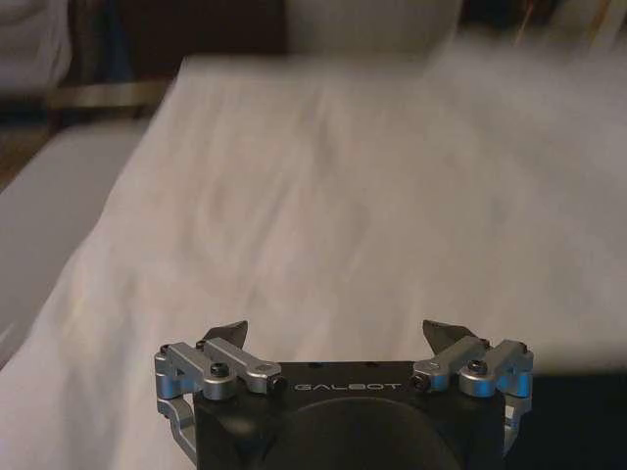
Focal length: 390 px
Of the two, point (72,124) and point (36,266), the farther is point (72,124).
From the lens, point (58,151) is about 134.7 cm away.
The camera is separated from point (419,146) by 86.8 cm.
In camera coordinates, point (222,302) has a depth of 50.3 cm.
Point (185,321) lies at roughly 48.2 cm from the camera.
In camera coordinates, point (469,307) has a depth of 48.9 cm.
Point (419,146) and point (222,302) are 58.6 cm apart.
